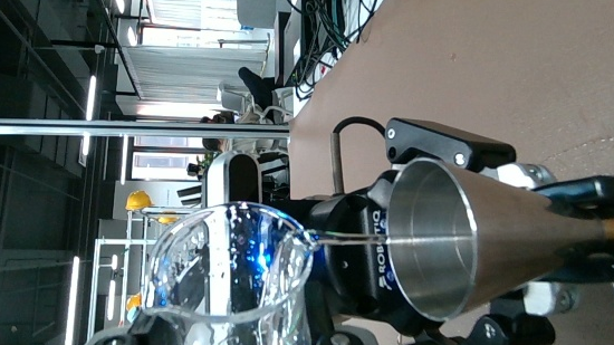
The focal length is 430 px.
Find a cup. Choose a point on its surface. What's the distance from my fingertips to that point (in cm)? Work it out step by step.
Where the fingertips would meet: pixel (239, 300), depth ≈ 16.4 cm
Cup: pixel (229, 269), depth ≈ 15.9 cm
Ahead = object depth − fingertip depth = 15.9 − 16.4 = -0.5 cm
Right of the fingertips ≈ -0.3 cm
Down from the fingertips ≈ -1.3 cm
Total distance = √(ahead² + right² + down²) = √((-0.5)² + (-0.3)² + (-1.3)²) = 1.4 cm
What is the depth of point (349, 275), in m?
0.226
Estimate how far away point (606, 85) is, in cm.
30.3
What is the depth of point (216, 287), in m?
0.158
